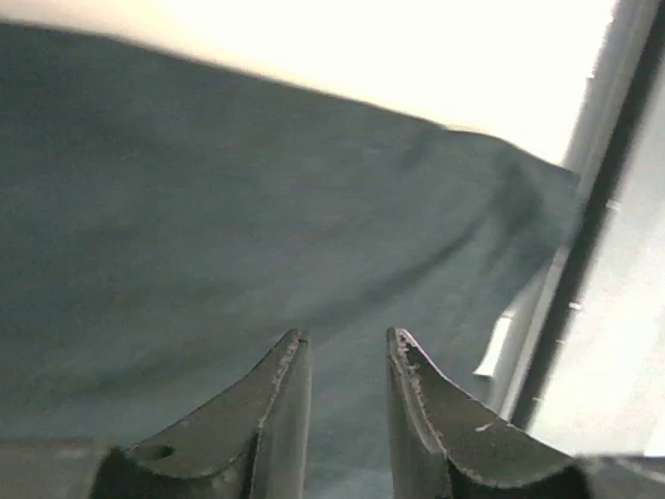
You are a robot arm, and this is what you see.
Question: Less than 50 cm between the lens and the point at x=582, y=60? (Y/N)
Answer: Y

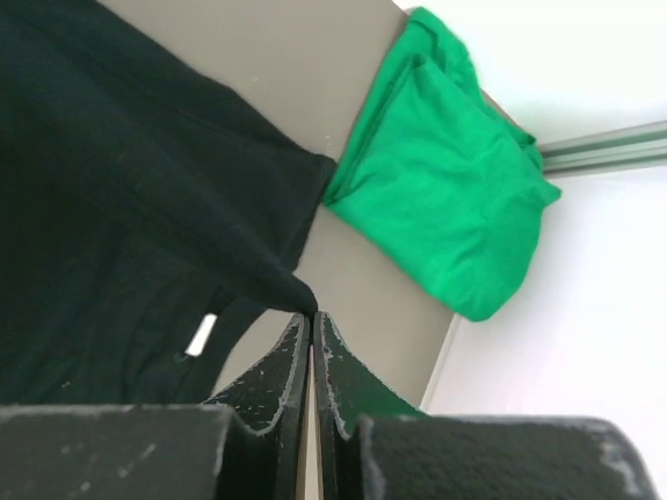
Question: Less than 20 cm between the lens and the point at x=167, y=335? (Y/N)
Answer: N

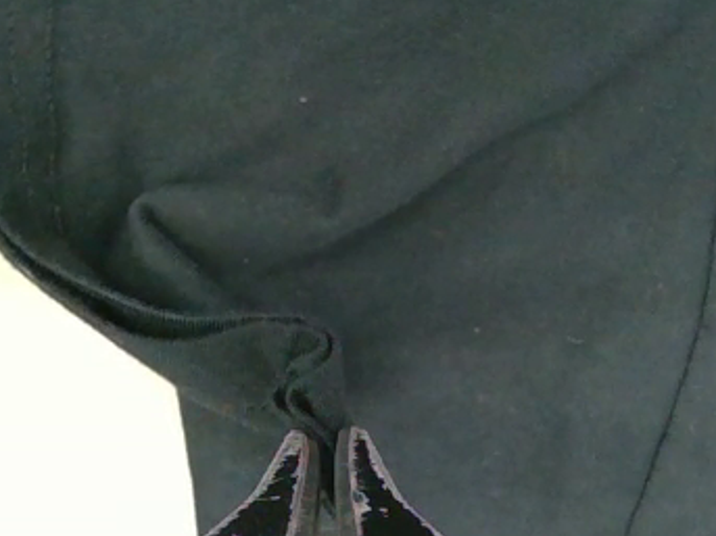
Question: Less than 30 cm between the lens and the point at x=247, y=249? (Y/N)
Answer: Y

